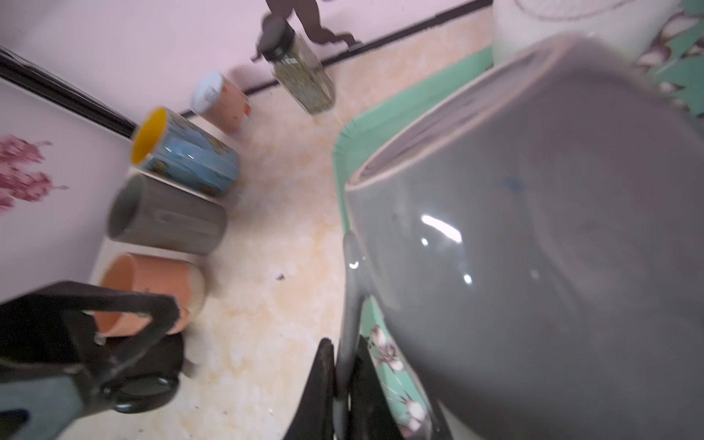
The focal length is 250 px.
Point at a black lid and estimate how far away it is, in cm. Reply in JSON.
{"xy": [275, 43], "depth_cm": 25.9}
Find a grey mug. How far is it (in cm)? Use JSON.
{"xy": [162, 217], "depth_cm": 29.0}
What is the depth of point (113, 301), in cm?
15.3
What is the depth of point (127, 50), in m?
0.449
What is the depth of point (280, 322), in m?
0.281
